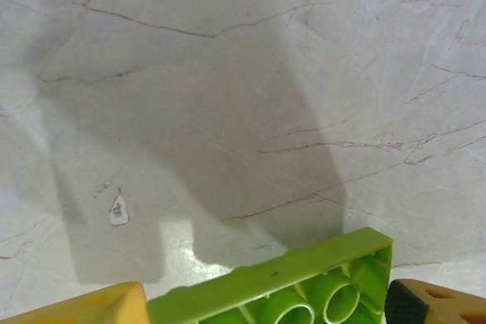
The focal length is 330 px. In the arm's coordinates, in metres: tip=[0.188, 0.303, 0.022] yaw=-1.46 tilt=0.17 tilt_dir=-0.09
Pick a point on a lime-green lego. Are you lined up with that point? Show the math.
Lime-green lego: pixel (308, 298)
Where the gripper would land: (266, 298)
Error right in the image: about 0.011 m
Error up in the image: about 0.002 m
Image right, in the arm's axes = (cos(yaw), sin(yaw)) = (cos(-1.46), sin(-1.46)) = (0.111, -0.994)
Image up, in the arm's axes = (-sin(yaw), cos(yaw)) = (0.994, 0.111)
Move = error right * image right + error up * image up = 0.011 * (0.111, -0.994) + 0.002 * (0.994, 0.111) = (0.003, -0.011) m
Target = tip + move = (0.188, 0.303) + (0.003, -0.011) = (0.191, 0.292) m
Distance to move = sqrt(0.003^2 + (-0.011)^2) = 0.011 m
Lined up (within 0.02 m)? 0.011 < 0.02, so yes
